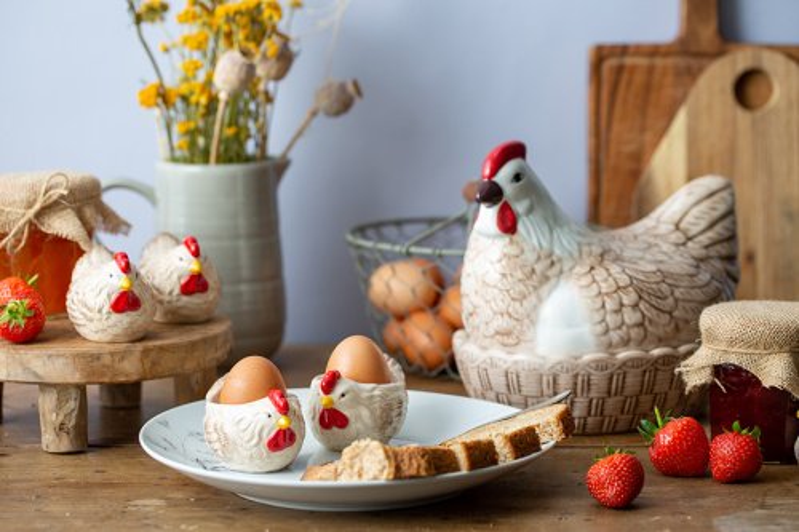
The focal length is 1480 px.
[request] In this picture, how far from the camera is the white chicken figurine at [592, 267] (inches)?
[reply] 40.4 inches
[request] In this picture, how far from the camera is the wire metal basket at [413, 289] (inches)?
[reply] 47.0 inches
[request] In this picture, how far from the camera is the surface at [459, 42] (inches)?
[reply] 53.0 inches
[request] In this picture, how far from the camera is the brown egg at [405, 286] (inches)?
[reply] 47.1 inches
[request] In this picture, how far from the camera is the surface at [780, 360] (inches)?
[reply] 37.0 inches
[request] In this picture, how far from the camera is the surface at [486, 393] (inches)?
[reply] 41.7 inches
